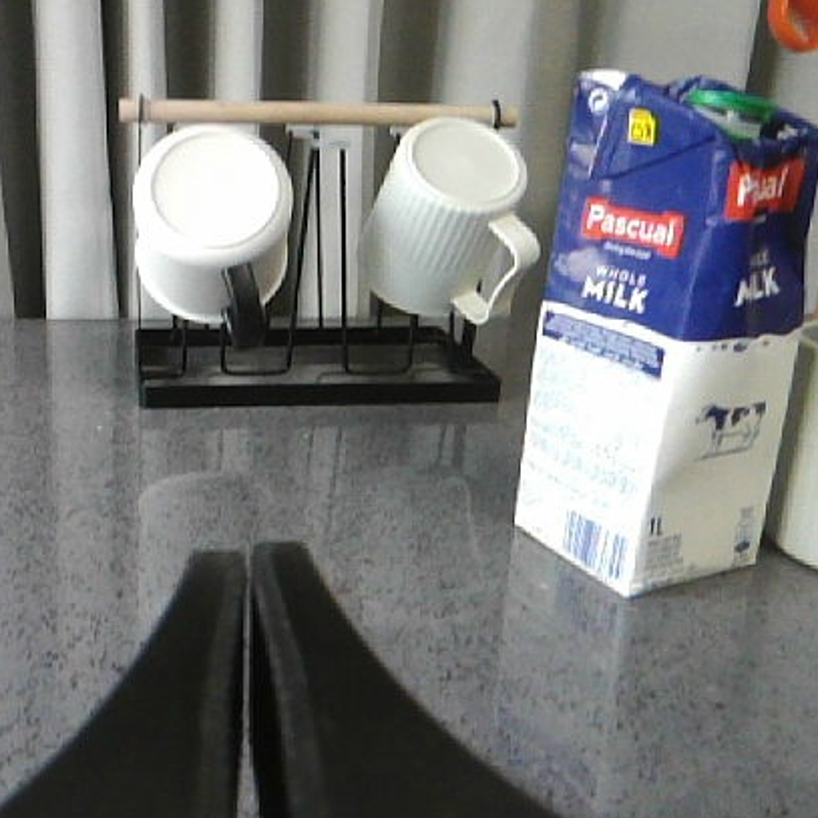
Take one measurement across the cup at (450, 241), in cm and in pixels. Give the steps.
Actual span ~ 11.5 cm
Edges: (419, 314), (497, 133)
Apparent span = sqrt((497 - 419)**2 + (314 - 133)**2) = 197 px
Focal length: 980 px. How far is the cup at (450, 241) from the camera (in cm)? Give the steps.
Distance = focal length * actual span / apparent span = 980 * 11.5 / 197 = 57.2 cm
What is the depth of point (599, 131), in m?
0.381
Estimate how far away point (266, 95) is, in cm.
75.3
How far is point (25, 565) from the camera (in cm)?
41.0
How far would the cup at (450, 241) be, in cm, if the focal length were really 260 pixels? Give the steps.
Distance = focal length * actual span / apparent span = 260 * 11.5 / 197 = 15.2 cm
